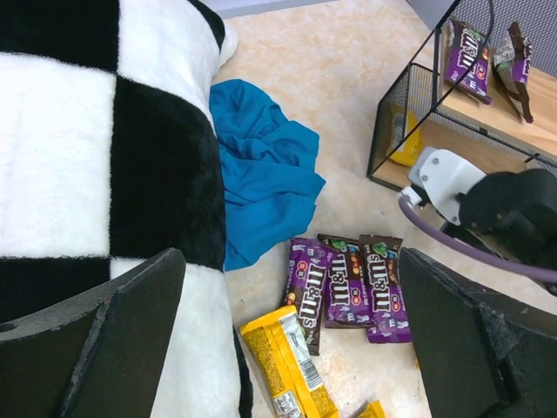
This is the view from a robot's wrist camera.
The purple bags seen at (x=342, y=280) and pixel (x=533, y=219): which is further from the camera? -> the purple bags seen at (x=342, y=280)
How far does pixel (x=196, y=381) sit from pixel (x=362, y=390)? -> They're about 25.2cm apart.
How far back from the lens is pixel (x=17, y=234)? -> Roughly 22.1cm from the viewpoint.
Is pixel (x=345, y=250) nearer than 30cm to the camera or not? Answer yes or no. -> No.
